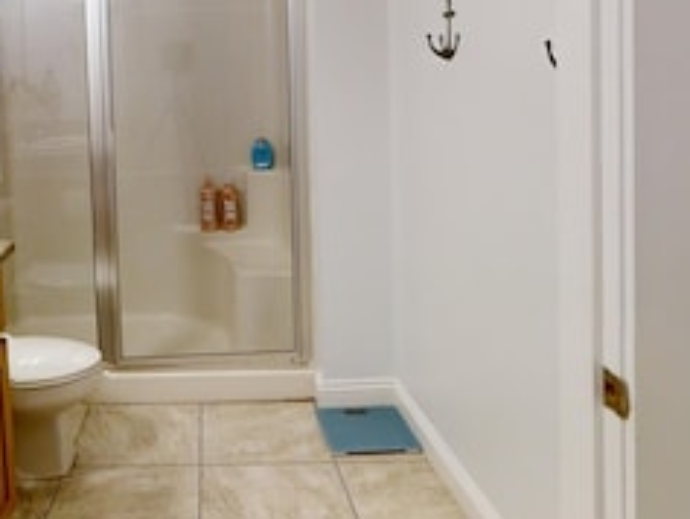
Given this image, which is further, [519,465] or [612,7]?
[519,465]

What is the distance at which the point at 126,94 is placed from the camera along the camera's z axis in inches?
178

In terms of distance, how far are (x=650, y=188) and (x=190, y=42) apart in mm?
3639

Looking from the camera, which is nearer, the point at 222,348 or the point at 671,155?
the point at 671,155

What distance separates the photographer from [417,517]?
3.10 metres

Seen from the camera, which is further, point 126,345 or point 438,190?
point 126,345

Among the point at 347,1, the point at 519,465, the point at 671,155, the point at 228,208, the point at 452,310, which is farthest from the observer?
the point at 228,208

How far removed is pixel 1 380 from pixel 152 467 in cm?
92

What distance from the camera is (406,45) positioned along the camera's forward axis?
12.3 feet

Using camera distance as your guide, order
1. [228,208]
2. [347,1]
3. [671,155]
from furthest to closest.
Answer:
[228,208] → [347,1] → [671,155]

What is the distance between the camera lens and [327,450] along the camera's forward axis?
3679 millimetres

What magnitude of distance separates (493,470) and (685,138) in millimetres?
1863

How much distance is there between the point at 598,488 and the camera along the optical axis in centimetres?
122

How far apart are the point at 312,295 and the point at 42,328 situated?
122cm

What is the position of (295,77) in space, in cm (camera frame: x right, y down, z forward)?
(-21, -74, 442)

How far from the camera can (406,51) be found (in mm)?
3760

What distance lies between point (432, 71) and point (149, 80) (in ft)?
5.22

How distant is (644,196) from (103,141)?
3.62m

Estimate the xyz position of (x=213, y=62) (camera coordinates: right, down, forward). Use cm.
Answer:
(-56, -83, 456)

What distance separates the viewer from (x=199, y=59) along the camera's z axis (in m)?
4.55

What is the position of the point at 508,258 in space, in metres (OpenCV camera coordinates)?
(0.38, 0.00, 2.68)

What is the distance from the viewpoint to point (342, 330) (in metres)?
4.11

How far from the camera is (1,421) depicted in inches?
106
